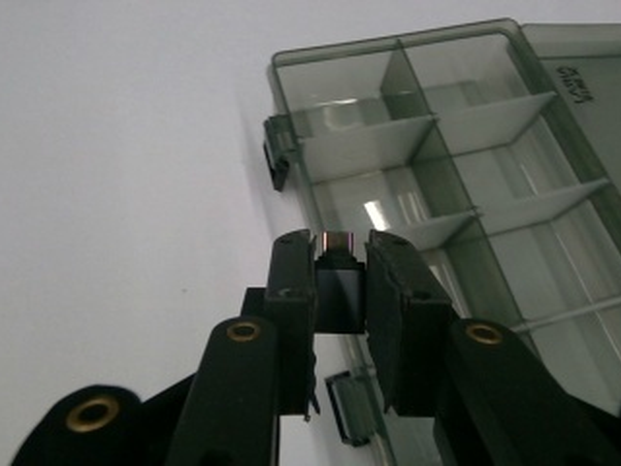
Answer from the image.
Verify: the small dark adapter seen at x=338, y=286 has smaller depth from the camera than the divider seen at x=371, y=146.
A. No
B. Yes
B.
Verify: the surface at x=299, y=430 has smaller depth from the camera than the surface at x=158, y=175.
A. No
B. Yes
B.
Verify: the surface at x=216, y=169 has smaller depth from the camera than the surface at x=173, y=317.
A. No
B. Yes
A.
distance from camera to the surface at x=241, y=82?
A. 11.1 cm
B. 16.4 cm
C. 24.2 cm
C.
Find the depth of the surface at x=528, y=70.
A. 42.8 cm
B. 21.7 cm
C. 11.0 cm
D. 84.2 cm
B.
Checking: how far is the surface at x=177, y=92 from my camera right now?
A. 34.0 cm
B. 23.6 cm
B.
